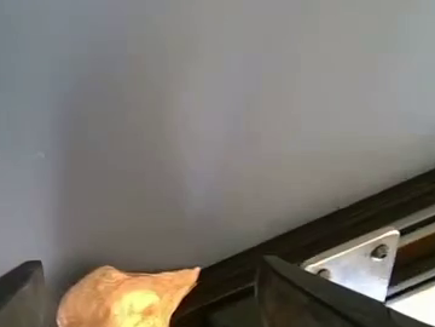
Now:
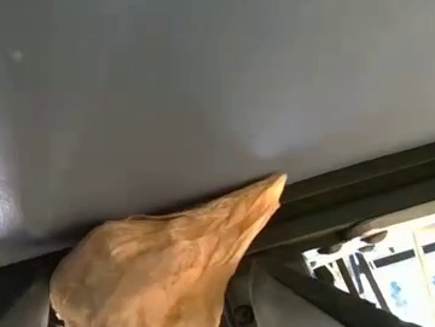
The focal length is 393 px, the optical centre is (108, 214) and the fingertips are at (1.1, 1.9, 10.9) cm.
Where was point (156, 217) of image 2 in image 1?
[130, 273]
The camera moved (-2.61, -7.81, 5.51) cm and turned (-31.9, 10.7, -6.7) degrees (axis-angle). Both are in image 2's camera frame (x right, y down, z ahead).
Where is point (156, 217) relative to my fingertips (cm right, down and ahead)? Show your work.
In image 1: (130, 273)
Lens distortion: small
Without the rotation = (130, 273) rotated by (31.9, -10.7, 6.7) degrees = (60, 41)
Parallax in y = 41 - 217 = -176 px
Pixels from centre = 41 - 214 = -173 px
Depth = (focal length * move down - pixels from centre * move ahead) / parallax = (393 * (-7.81) - (-173) * 5.51) / (-176) = (-3069.33 - (-953.23)) / (-176) = -2116.1 / (-176) = 12.0 cm
Right of the camera = (x - centre x) * depth / focal length = (156 - 108) * 12.0 / 393 = 1.5 cm
Down from the camera = (y - centre y) * depth / focal length = (217 - 214) * 12.0 / 393 = 0.1 cm
From the fingertips = (right, down, depth) - fingertips = (1.5, 0.1, 12.0) - (1.1, 1.9, 10.9) = (0.4, -1.8, 1.1) cm
Between the fingers? no
